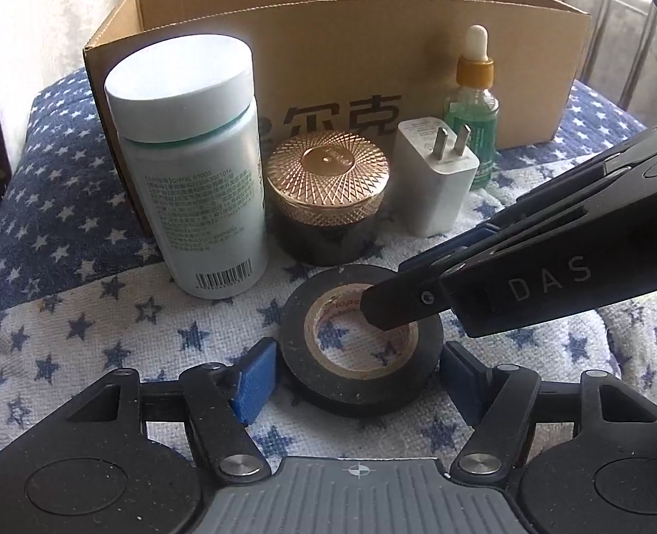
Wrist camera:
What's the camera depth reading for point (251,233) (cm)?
15.2 cm
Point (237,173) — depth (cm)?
12.7 cm
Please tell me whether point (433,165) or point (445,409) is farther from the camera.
Point (433,165)
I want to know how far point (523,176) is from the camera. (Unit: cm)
21.9 cm
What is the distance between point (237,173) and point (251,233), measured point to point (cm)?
3.0 cm
